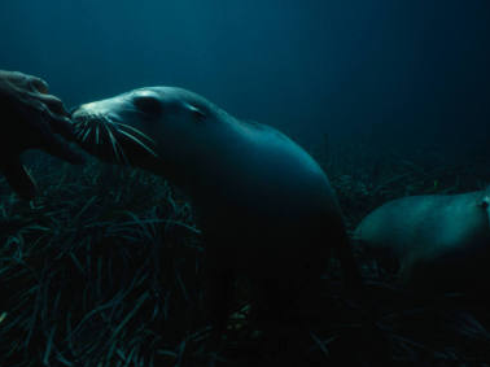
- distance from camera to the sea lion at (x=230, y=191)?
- around 27.5 in
